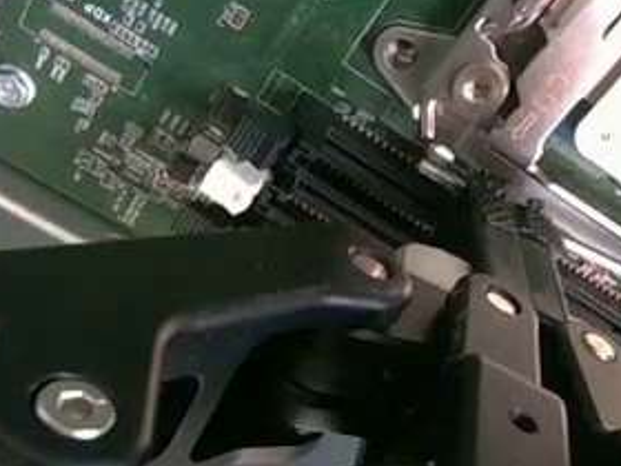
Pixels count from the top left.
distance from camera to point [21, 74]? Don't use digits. sixteen centimetres
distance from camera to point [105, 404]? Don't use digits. eight centimetres
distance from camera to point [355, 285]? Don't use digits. eleven centimetres
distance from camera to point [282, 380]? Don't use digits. eleven centimetres
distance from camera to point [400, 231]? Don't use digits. sixteen centimetres
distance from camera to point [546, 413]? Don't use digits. nine centimetres
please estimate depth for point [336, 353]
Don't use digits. eleven centimetres
